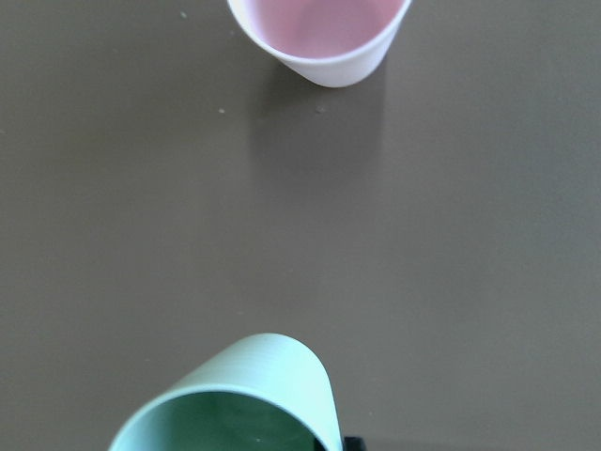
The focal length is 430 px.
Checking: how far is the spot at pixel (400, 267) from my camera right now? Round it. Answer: It's roughly 10 in from the lens.
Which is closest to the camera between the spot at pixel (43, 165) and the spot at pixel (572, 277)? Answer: The nearer one is the spot at pixel (572, 277).
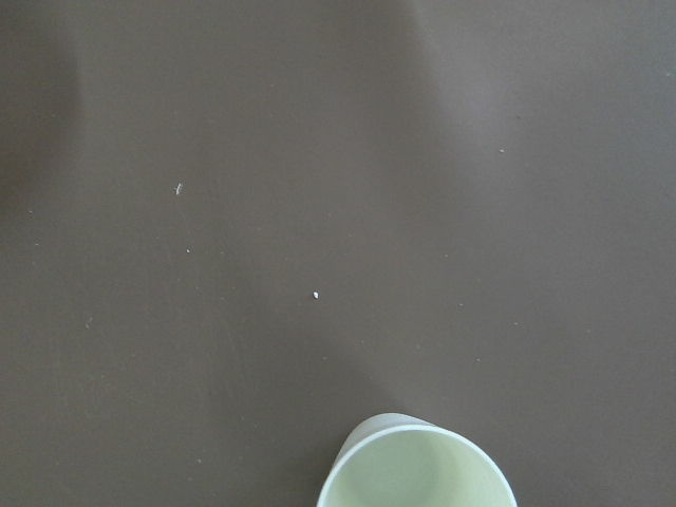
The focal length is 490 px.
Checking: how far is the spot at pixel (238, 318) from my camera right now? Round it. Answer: It's roughly 11 in from the lens.
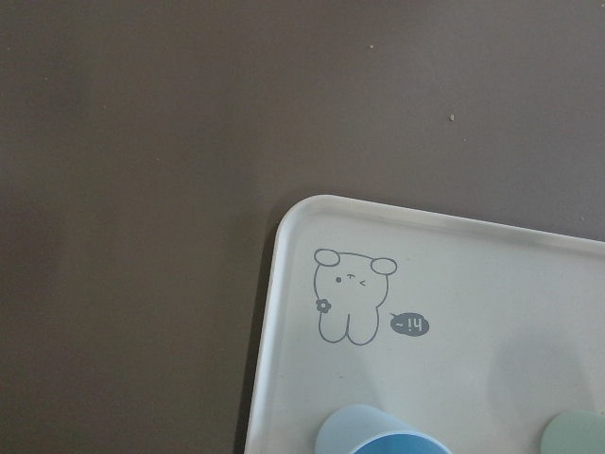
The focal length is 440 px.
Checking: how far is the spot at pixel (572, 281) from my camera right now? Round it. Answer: It's roughly 13 in from the lens.
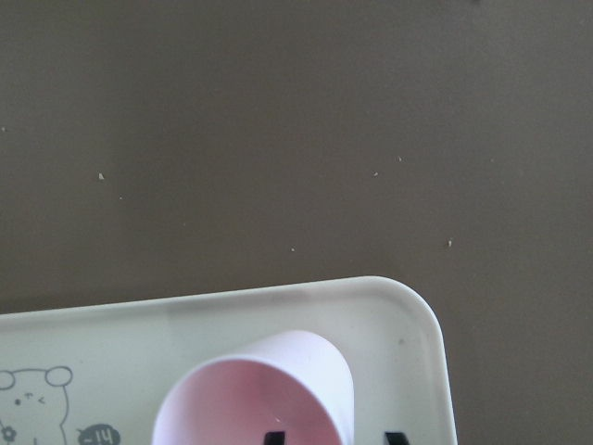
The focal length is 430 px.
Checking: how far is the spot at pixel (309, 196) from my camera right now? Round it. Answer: It's roughly 10 in from the lens.
